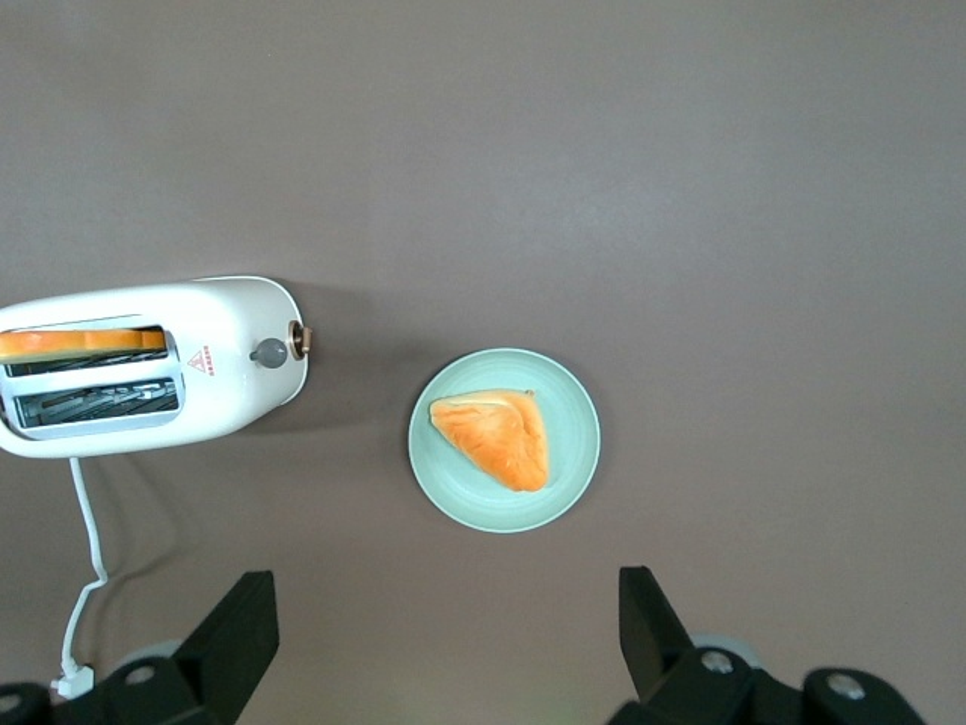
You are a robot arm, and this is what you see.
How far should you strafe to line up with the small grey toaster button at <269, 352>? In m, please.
0.167 left
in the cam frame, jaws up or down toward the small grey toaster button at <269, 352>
up
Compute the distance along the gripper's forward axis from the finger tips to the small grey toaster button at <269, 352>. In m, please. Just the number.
0.311
